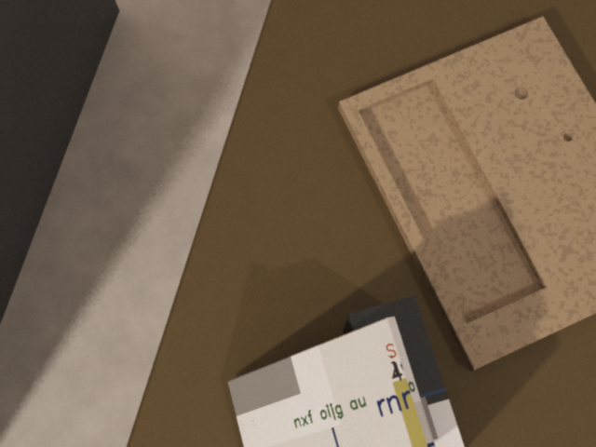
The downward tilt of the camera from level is 74 deg.
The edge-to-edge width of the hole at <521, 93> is 0.3 inches.
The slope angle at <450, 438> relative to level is 0 deg.
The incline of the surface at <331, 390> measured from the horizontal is 43 deg.
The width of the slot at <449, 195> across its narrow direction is 1.9 inches.
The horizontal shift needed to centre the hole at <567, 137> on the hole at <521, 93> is 1.4 inches.
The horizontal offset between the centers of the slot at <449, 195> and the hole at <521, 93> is 2.9 inches.
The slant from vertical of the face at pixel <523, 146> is 90 deg.
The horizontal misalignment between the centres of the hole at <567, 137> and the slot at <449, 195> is 3.0 inches.
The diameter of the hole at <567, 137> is 0.2 inches.
